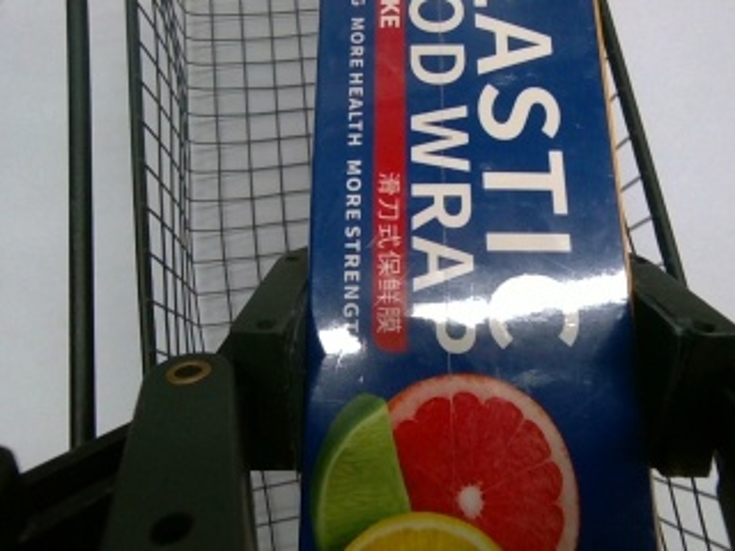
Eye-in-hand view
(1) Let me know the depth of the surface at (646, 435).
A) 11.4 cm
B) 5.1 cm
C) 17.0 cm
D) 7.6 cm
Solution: D) 7.6 cm
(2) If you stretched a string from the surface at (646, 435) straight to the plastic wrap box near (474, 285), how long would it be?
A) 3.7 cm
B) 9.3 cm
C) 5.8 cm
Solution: A) 3.7 cm
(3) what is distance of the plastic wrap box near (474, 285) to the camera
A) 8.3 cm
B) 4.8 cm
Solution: A) 8.3 cm
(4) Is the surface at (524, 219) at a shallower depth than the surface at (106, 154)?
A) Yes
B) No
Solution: A) Yes
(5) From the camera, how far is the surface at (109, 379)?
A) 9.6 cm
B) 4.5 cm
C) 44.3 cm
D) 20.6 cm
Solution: D) 20.6 cm
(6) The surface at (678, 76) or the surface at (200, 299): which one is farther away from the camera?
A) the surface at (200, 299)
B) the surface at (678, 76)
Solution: B) the surface at (678, 76)
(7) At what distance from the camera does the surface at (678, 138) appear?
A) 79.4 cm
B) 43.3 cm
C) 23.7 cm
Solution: C) 23.7 cm
